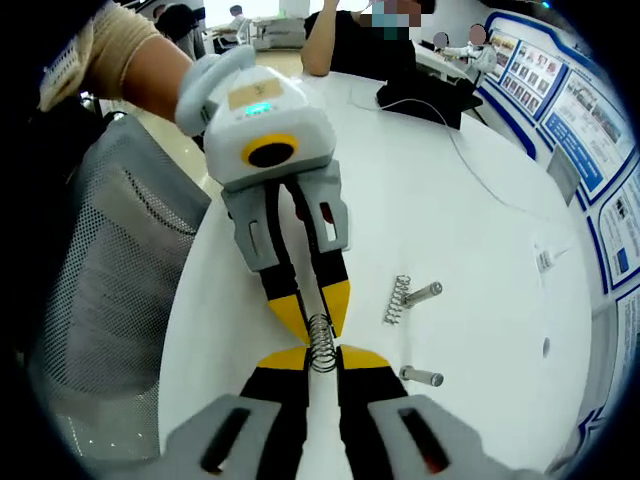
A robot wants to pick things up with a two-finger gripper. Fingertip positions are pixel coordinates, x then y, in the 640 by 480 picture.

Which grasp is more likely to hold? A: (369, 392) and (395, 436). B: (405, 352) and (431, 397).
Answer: B

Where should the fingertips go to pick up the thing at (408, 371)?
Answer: [[404, 380], [434, 371]]

